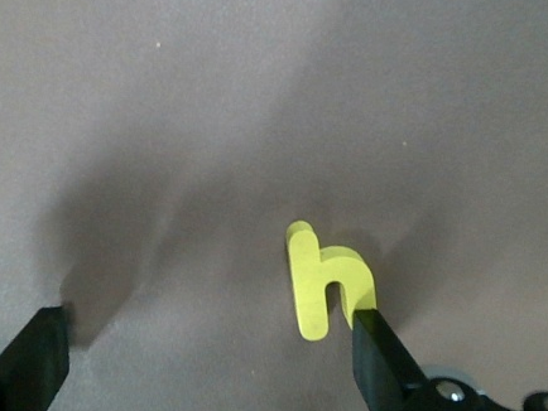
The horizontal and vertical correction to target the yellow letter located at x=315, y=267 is 3.1 centimetres to the right and 2.4 centimetres up.
